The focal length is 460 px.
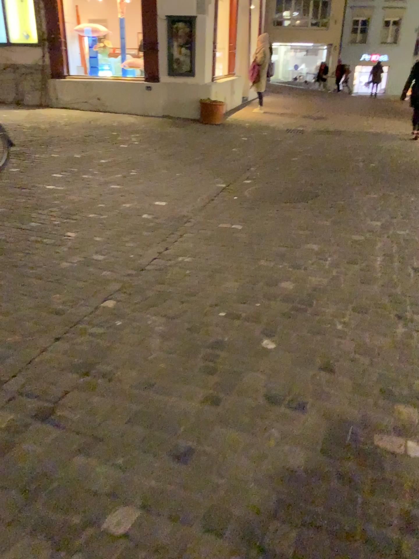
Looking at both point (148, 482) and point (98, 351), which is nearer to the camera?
point (148, 482)

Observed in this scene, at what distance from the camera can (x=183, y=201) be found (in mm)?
4422

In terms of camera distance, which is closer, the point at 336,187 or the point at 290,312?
the point at 290,312

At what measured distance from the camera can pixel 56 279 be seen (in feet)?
9.16

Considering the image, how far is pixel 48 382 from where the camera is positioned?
1.94 m

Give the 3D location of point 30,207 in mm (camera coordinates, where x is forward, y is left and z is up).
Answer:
(3947, 1516, 561)

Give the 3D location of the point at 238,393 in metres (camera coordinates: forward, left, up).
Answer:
(1.88, -0.12, -0.49)

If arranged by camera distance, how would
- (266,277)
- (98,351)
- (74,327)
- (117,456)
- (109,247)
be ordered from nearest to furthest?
1. (117,456)
2. (98,351)
3. (74,327)
4. (266,277)
5. (109,247)

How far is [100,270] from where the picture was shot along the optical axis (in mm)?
2934

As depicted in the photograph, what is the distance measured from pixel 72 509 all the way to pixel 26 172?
4.22 m

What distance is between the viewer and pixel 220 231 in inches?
145

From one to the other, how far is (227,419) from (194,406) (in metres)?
0.14

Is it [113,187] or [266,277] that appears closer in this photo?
[266,277]

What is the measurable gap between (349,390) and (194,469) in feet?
2.46

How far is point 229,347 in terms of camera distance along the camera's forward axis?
220 centimetres

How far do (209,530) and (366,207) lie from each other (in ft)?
11.8

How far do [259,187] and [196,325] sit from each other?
9.45ft

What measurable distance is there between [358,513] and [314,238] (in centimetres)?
244

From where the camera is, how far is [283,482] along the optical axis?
4.87 ft

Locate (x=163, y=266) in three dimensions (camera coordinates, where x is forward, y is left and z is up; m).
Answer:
(3.05, 0.30, 0.05)

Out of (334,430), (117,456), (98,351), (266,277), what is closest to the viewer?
(117,456)

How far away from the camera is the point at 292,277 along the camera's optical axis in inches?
115

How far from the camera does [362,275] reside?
295 cm
